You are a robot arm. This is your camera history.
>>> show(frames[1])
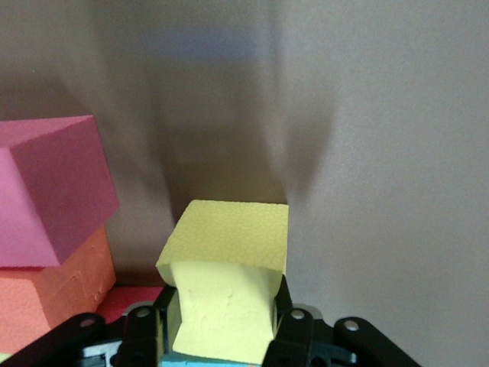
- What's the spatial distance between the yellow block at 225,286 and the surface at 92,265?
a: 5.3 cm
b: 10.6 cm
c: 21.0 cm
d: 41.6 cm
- b
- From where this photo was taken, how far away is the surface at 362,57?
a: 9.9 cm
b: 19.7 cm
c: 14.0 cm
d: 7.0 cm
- c
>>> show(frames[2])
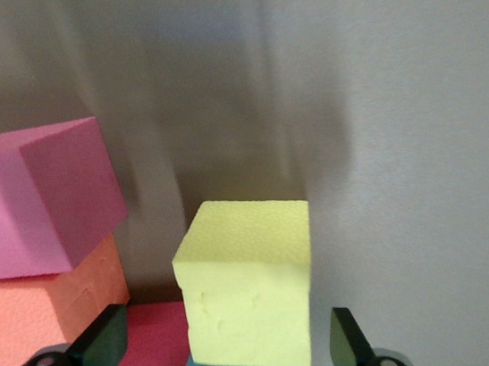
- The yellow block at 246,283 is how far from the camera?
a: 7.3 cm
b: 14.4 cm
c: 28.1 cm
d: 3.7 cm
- b
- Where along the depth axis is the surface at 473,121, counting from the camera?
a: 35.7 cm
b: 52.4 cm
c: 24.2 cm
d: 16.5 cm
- d
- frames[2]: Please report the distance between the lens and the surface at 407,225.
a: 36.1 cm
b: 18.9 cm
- b
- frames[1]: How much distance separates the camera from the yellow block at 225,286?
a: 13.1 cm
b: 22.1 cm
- a
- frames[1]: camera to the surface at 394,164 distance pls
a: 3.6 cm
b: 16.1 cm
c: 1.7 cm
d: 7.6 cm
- b
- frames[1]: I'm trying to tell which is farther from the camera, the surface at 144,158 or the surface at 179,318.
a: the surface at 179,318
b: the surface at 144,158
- b
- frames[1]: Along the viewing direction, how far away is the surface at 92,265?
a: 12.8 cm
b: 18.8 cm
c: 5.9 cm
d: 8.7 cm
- b
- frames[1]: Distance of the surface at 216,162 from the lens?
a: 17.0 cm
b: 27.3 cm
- a
